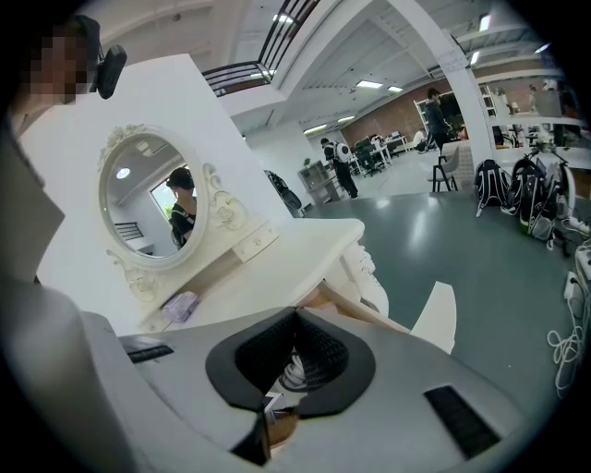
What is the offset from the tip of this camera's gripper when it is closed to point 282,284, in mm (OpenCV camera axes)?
(-22, 43, 168)

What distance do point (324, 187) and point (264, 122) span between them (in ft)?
7.517

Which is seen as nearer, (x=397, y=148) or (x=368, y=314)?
(x=368, y=314)

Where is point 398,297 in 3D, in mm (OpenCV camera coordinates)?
(660, 396, 741)

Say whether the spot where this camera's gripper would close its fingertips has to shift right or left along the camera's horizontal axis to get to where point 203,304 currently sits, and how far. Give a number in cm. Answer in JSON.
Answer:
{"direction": "left", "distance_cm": 28.8}

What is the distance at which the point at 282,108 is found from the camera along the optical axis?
2212 mm

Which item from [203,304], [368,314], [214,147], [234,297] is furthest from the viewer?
[214,147]

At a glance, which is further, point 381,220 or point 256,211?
point 381,220

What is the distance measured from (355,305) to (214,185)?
1.982 feet

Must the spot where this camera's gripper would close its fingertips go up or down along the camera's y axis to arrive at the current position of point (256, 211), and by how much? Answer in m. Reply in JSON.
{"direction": "up", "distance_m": 0.165}

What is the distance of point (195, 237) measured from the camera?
48.1 cm

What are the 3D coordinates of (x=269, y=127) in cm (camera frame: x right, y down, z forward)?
(-70.3, -286.1, 306.3)

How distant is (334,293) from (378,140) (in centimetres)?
530.2

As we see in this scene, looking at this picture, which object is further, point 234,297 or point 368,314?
point 234,297

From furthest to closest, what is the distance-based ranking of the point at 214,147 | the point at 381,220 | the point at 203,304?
1. the point at 381,220
2. the point at 214,147
3. the point at 203,304

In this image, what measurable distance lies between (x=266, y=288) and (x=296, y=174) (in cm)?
367.6

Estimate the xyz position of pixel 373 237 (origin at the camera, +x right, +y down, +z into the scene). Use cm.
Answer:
(84.2, 1.4, 140.7)

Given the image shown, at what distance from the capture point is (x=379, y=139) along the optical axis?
3.713m

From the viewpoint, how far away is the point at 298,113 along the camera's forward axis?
119.47 inches

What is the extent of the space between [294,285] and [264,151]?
3.704 meters

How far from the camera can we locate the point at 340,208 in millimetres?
2823

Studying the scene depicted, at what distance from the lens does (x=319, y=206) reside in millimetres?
3679

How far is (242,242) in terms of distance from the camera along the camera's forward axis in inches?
18.42

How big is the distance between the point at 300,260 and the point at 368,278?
209mm

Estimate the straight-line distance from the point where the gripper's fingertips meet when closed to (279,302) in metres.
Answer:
0.143

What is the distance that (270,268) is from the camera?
0.357 metres

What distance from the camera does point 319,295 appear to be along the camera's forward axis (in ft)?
1.170
